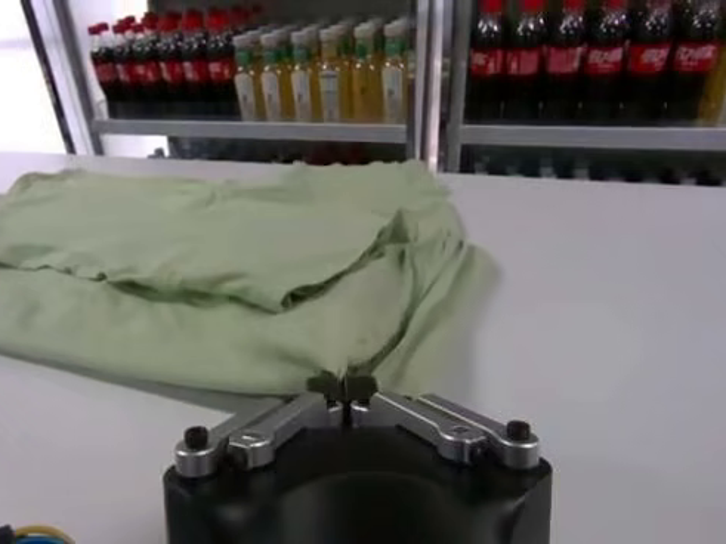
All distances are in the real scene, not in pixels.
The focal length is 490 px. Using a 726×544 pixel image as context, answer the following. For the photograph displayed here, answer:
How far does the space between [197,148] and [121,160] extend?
79.9cm

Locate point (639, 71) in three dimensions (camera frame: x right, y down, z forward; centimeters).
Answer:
(50.5, -36.7, 92.1)

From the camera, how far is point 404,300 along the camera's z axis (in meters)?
0.334

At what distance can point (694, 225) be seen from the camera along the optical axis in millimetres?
426

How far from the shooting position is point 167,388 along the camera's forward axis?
278 mm

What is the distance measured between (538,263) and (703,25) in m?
0.784

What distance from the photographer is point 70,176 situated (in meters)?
0.588

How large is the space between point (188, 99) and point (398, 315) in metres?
1.114

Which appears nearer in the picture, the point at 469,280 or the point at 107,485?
the point at 107,485

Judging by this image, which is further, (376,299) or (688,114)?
(688,114)

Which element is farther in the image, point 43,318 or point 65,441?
point 43,318

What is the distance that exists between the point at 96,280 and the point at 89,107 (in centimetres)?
206.1

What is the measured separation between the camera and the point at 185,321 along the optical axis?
0.322m

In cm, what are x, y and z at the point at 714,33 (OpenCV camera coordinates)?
(60.2, -41.0, 87.3)

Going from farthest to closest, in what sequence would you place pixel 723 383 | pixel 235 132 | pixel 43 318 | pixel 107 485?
pixel 235 132
pixel 43 318
pixel 723 383
pixel 107 485

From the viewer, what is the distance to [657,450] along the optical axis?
0.229 m

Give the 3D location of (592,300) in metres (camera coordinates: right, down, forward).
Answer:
(0.152, 0.019, 0.334)

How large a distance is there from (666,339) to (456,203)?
0.237 m

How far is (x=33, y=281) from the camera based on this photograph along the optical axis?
1.210 ft

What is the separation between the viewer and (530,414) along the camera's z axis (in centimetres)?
24.8

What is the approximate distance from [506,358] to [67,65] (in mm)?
2314

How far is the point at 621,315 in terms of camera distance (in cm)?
31.8

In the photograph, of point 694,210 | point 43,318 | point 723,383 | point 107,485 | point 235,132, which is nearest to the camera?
point 107,485
